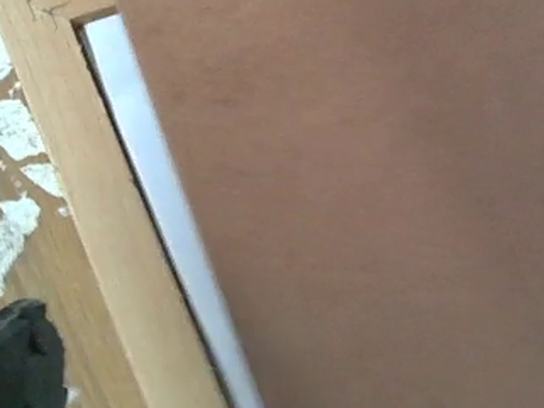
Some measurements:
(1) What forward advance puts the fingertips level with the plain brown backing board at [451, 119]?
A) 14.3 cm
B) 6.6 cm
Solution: B)
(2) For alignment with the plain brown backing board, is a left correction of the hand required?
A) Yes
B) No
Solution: B)
